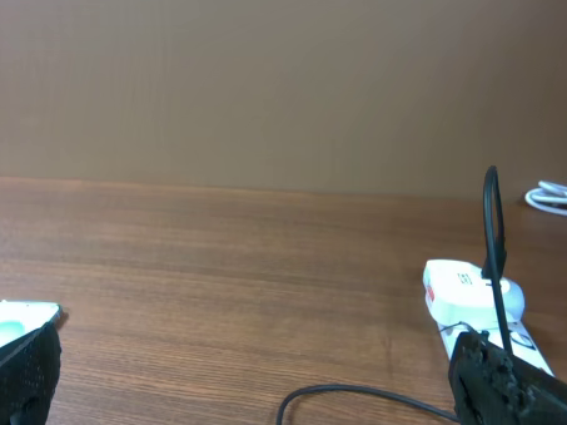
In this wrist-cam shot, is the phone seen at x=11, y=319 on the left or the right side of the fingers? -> left
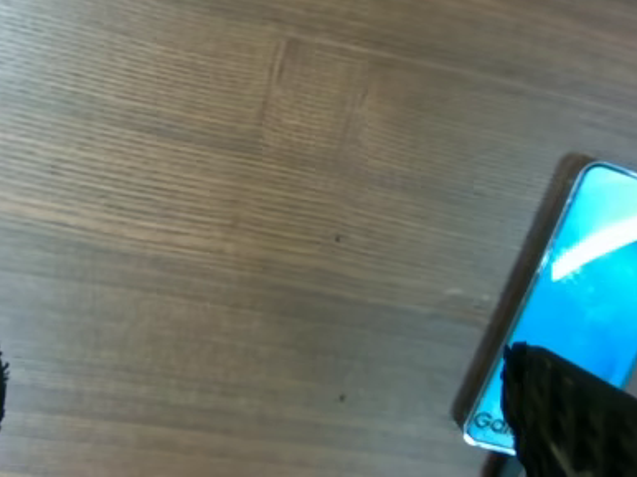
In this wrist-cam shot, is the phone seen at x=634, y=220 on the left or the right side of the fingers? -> right
